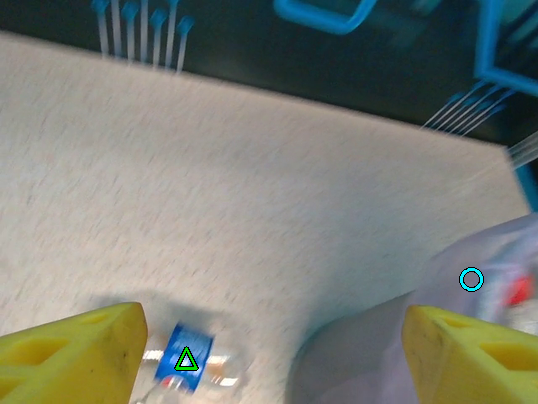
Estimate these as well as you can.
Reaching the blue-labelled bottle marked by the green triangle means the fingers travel 0.082 m to the left, 0.198 m down and 0.136 m forward.
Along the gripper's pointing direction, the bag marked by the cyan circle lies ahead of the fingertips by 0.080 m.
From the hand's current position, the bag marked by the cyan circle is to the right.
